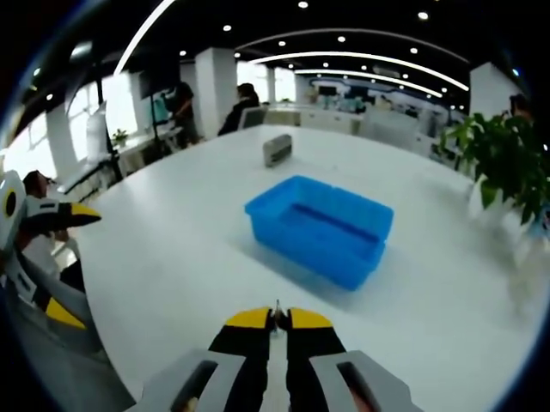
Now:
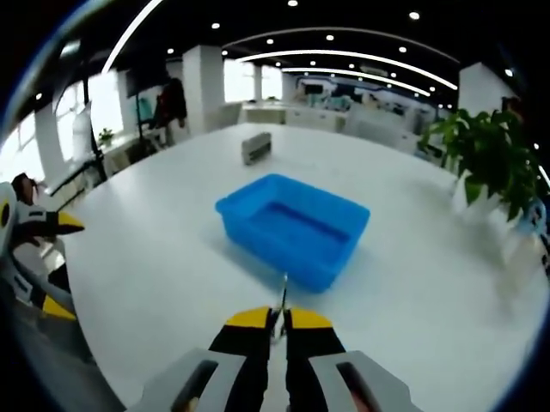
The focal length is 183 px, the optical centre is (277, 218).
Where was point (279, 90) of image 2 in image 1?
[293, 92]
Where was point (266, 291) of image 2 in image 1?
[296, 291]
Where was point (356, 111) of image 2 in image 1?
[370, 113]
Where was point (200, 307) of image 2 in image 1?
[228, 308]
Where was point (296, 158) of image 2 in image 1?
[316, 160]
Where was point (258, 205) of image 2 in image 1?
[284, 206]
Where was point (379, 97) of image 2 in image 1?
[392, 99]
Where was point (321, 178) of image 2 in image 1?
[343, 180]
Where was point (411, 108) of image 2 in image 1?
[424, 110]
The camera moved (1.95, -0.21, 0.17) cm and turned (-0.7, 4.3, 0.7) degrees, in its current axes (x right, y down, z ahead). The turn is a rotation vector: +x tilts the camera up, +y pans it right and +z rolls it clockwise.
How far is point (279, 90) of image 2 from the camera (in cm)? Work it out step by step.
In image 1: (293, 92)
Lens distortion: too large to triangulate
Depth by eye ≈ 490.2 cm
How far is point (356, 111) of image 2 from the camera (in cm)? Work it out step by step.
In image 1: (370, 113)
Lens distortion: too large to triangulate
Depth by eye ≈ 119.0 cm
